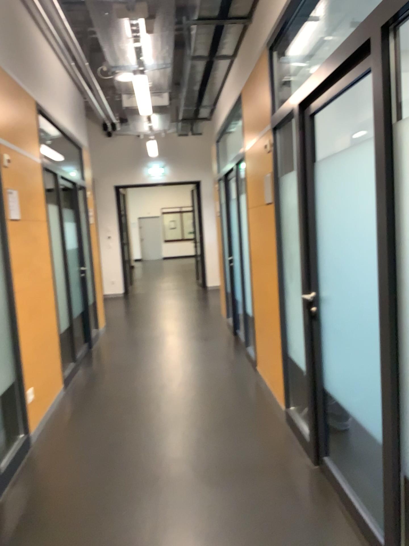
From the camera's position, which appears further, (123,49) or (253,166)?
(123,49)

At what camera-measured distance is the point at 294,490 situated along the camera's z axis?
244 centimetres

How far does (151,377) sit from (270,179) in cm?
228

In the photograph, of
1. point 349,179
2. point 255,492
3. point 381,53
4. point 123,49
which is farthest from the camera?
point 123,49

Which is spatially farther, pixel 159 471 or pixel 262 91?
pixel 262 91

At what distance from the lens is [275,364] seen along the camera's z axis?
3.55m

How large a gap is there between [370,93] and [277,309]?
2015 mm

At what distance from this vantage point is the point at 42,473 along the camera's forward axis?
2809 millimetres

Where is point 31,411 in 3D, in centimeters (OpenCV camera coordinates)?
(-125, 101, 331)

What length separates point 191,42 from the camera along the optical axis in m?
4.33

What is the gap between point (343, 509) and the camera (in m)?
2.26

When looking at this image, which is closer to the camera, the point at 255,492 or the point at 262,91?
the point at 255,492

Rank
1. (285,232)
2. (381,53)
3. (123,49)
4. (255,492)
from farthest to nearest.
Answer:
1. (123,49)
2. (285,232)
3. (255,492)
4. (381,53)

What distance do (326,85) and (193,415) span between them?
8.12ft

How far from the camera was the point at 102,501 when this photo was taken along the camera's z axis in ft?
8.08

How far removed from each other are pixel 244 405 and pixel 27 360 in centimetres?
167

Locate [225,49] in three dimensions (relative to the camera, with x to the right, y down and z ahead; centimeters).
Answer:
(18, -197, 407)

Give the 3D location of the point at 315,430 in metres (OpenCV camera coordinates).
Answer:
(0.64, 0.93, 2.66)

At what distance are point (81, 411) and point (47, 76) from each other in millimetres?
3101

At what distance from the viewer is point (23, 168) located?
3324mm

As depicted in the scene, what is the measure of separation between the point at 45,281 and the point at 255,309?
1776 mm

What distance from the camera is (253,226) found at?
3.41 meters

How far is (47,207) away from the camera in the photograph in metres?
4.15
